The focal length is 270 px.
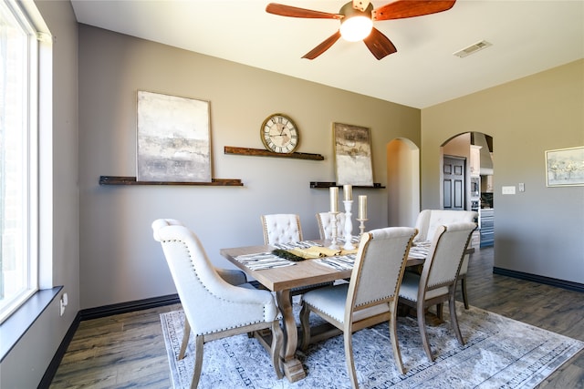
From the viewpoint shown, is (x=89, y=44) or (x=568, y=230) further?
(x=568, y=230)

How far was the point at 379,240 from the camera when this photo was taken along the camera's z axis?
153 cm

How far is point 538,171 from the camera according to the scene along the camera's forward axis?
12.3ft

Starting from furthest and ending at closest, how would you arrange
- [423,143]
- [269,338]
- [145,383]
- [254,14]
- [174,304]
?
1. [423,143]
2. [174,304]
3. [254,14]
4. [269,338]
5. [145,383]

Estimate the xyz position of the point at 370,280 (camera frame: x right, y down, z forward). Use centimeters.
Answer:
(45, 50, 160)

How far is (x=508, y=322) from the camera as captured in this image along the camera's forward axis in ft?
8.12

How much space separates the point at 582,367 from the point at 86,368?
3.30m

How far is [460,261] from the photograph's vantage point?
2.09 metres

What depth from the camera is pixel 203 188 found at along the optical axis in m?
3.15

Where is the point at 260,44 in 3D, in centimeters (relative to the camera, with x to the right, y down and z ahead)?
(-34, -162, 296)

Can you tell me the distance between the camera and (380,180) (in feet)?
15.1

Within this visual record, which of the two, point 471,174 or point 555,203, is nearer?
point 555,203

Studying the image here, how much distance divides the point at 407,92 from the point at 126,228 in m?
4.31

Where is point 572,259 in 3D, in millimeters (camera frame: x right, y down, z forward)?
(3526, 814, 3451)

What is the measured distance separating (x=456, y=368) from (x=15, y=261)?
2.85 m

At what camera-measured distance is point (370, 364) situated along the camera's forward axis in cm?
185

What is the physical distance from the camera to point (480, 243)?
6.04 meters

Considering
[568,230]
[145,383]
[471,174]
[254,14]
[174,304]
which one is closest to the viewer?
[145,383]

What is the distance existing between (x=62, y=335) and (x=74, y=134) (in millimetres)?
1643

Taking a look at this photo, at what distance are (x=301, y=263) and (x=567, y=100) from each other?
409cm

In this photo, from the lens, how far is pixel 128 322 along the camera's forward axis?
2523mm

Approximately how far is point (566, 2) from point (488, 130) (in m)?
2.17

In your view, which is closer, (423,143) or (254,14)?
(254,14)
